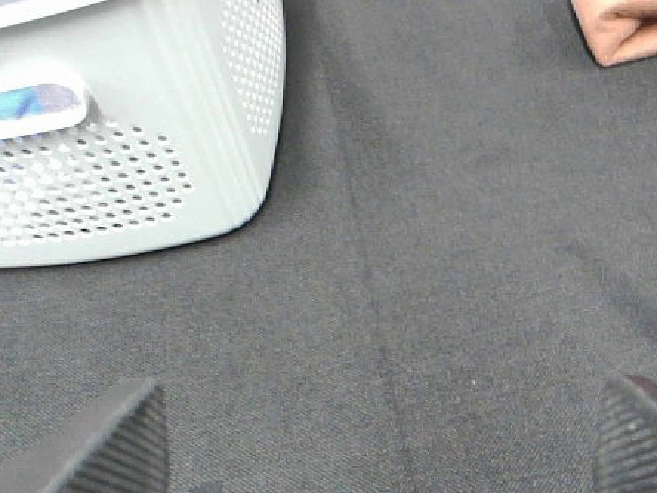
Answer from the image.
- Can you tell how far pixel (456, 131) is from the camera?
- around 508 mm
- Is pixel (568, 387) nearer the camera than pixel (308, 271) is? Reply YES or NO.
- YES
- Using depth, how far is pixel (456, 131) from pixel (308, 271)?
- around 151 mm
- Please identify which of pixel (148, 398) and pixel (261, 468) is nearest the camera.
- pixel (148, 398)
- How much is the distance from pixel (568, 387) to pixel (73, 34)?
- around 298 mm
- Next, the distance between pixel (261, 468) and pixel (148, 398).
- around 283 mm
- How far is pixel (73, 34) from me, looking through this camera?
- around 350 mm
